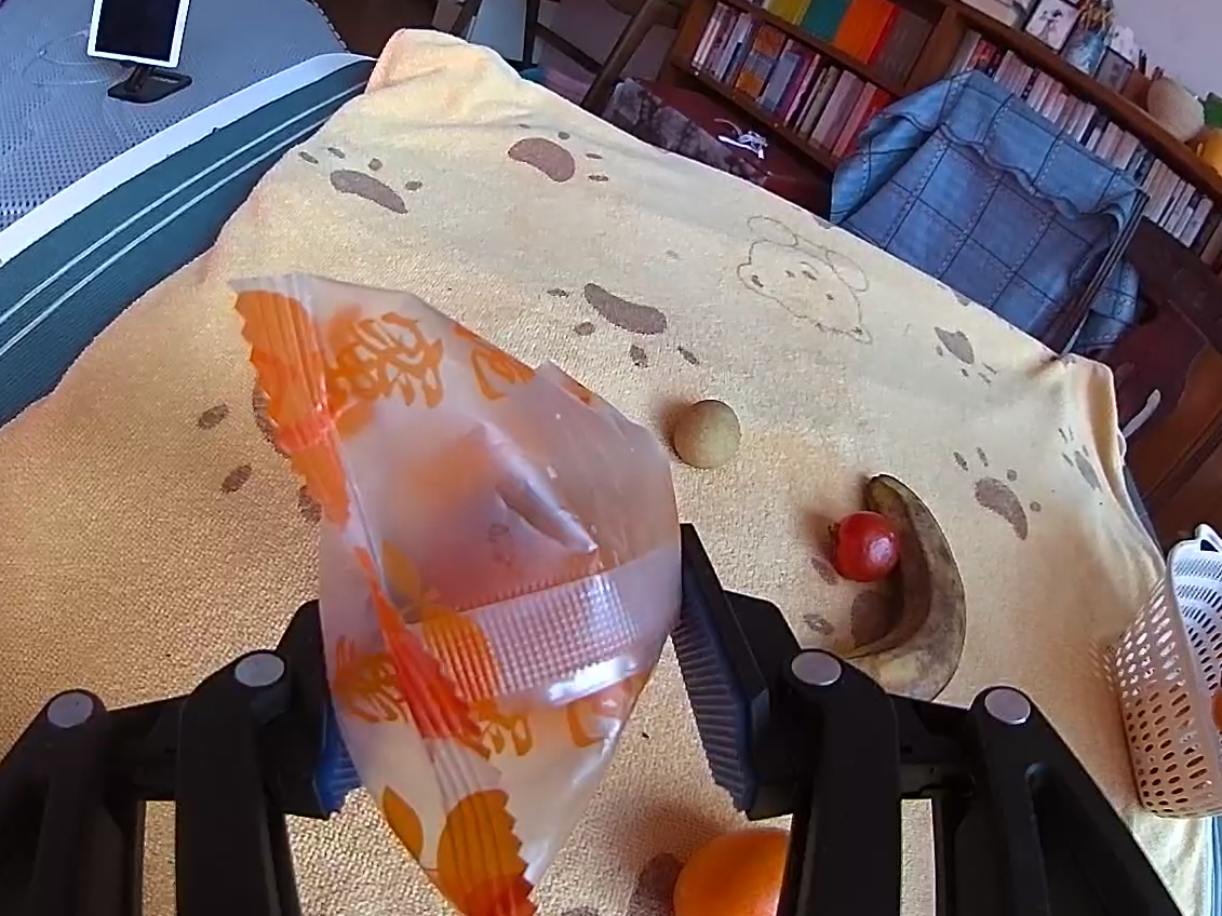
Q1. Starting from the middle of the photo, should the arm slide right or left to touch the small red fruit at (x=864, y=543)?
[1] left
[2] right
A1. 2

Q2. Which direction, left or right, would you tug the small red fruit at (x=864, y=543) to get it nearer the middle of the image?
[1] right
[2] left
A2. 2

